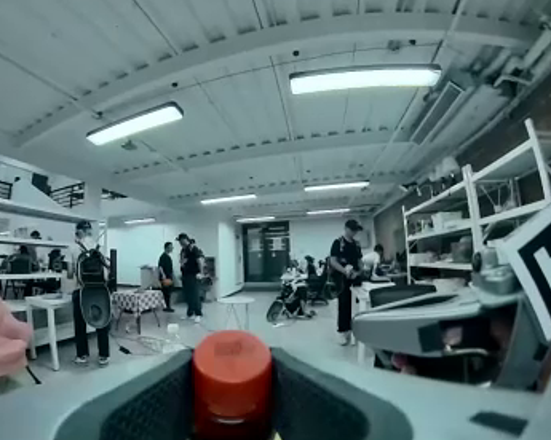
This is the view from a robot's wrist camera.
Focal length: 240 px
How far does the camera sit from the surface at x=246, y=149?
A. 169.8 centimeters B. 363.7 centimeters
B.
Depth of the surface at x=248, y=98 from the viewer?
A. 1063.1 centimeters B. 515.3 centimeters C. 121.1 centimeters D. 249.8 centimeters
D.
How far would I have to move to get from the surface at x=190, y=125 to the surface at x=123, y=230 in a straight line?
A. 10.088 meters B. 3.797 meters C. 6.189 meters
B.
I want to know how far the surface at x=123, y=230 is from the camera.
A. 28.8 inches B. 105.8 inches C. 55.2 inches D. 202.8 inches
D.
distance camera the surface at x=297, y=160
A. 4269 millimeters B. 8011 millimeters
A.
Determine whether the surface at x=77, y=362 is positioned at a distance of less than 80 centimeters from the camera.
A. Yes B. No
B.
